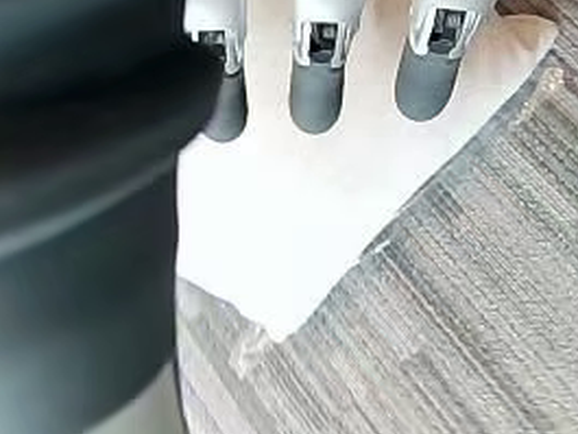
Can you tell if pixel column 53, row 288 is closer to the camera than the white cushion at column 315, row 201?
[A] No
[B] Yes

B

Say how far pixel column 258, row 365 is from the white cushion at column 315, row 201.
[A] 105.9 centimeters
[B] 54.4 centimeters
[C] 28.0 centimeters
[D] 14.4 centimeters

C

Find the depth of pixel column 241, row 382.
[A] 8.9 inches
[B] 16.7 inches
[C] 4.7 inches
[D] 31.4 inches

D

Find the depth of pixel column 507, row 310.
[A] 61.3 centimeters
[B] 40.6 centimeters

A

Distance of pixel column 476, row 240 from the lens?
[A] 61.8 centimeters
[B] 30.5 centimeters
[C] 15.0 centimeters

A

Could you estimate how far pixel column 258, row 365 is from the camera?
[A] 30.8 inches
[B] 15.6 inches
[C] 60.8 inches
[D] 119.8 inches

A

